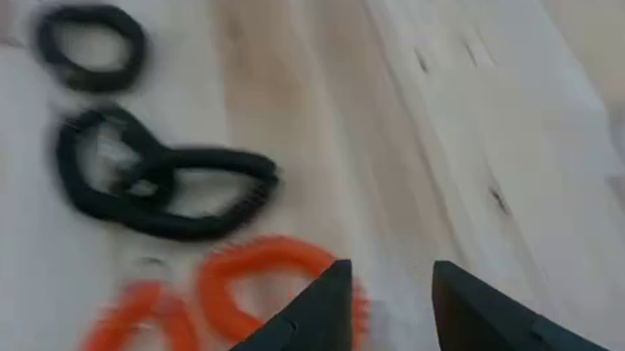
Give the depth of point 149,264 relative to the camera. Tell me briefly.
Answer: The camera is 6.1 inches from point 149,264.
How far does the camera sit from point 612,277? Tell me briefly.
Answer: 6.0 inches or so.
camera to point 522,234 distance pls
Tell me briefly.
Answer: Depth: 6.3 inches.
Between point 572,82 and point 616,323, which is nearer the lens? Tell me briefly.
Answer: Point 616,323.
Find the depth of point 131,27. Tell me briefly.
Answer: The camera is 7.9 inches from point 131,27.
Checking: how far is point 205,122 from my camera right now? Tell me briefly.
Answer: Roughly 7.3 inches.
